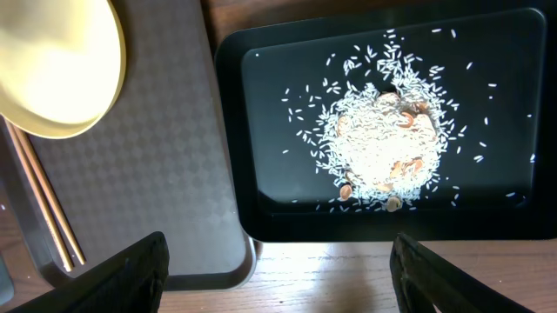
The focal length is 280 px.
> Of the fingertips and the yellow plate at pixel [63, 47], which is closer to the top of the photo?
The yellow plate at pixel [63, 47]
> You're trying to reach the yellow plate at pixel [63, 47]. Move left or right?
Left
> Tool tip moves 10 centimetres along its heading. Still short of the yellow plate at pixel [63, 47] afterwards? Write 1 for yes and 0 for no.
1
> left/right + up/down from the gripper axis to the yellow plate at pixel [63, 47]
22.0 centimetres left / 5.3 centimetres up
